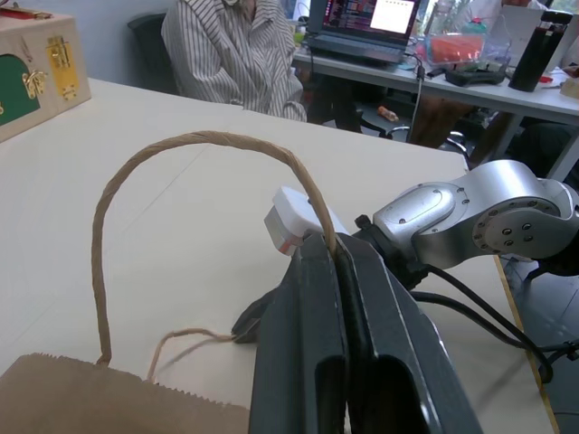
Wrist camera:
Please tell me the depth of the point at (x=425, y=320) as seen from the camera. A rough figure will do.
6 cm

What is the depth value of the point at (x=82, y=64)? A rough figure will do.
69 cm

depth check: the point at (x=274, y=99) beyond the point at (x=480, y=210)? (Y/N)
Y

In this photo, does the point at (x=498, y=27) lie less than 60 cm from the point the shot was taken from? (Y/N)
N

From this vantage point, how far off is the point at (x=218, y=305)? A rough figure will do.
33 cm

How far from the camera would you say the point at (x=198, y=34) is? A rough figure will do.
84 cm

